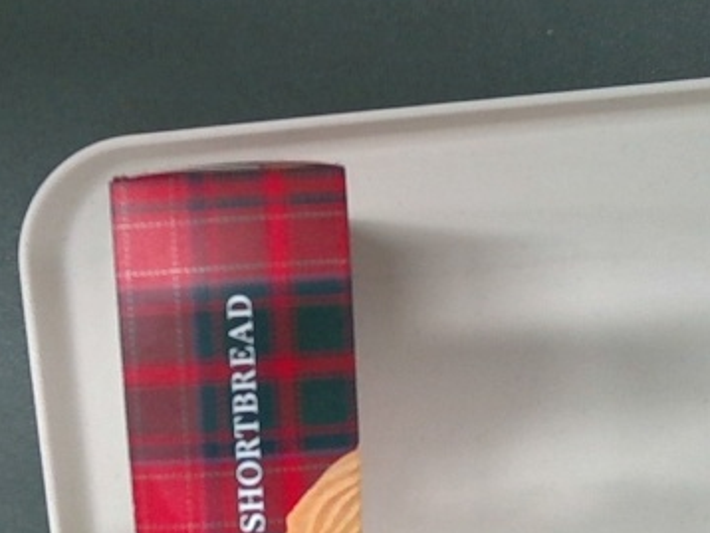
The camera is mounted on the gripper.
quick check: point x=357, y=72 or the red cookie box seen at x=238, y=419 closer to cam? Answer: That's the red cookie box seen at x=238, y=419.
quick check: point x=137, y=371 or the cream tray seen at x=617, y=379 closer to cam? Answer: That's point x=137, y=371.
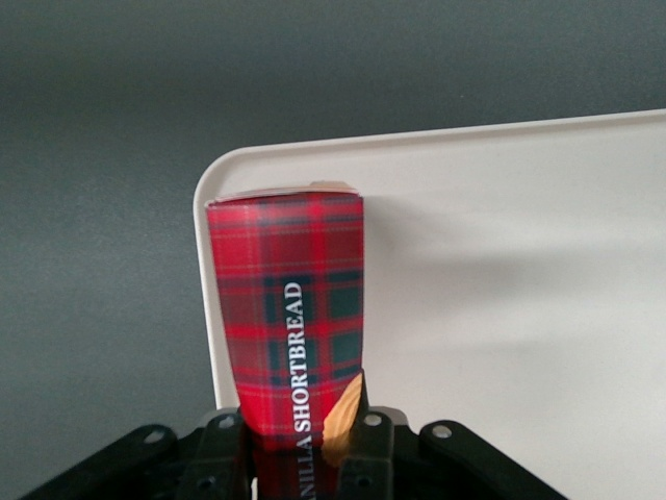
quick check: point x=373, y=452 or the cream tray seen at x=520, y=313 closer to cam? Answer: That's point x=373, y=452.
